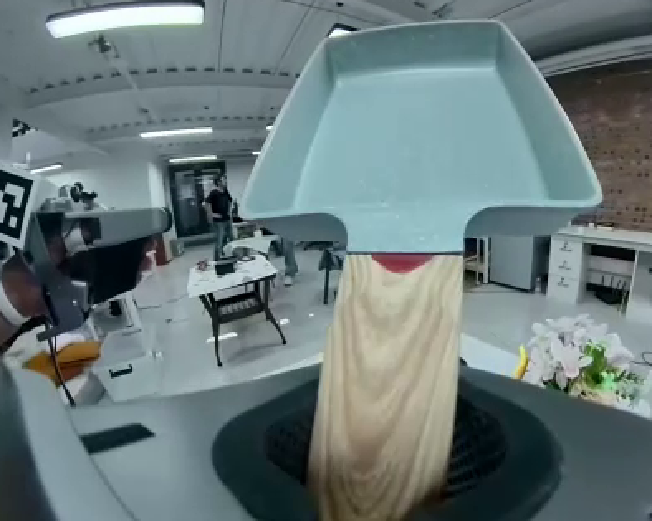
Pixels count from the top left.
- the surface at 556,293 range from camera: 1.92 m
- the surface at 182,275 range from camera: 4.90 m
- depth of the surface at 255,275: 1.97 m
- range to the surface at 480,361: 0.52 m
